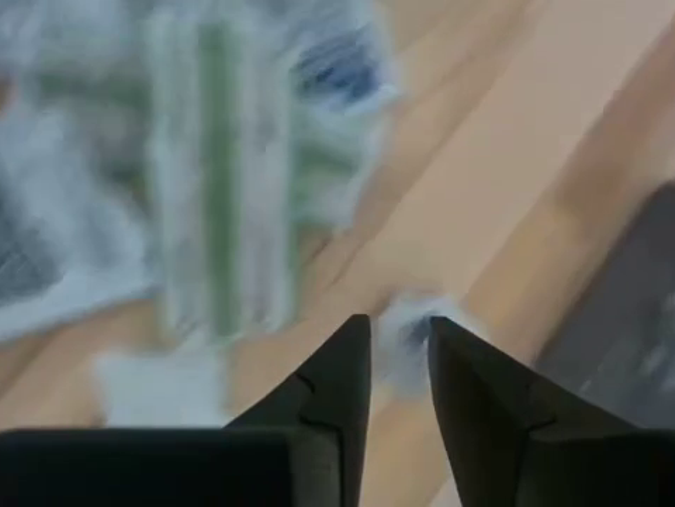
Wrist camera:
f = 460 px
By my estimate, the surface at column 529, row 265 is 167 mm from the camera.
Relative to the camera, the surface at column 111, row 162 sits at a depth of 105 mm.
The surface at column 10, row 395 is at a depth of 113 mm.
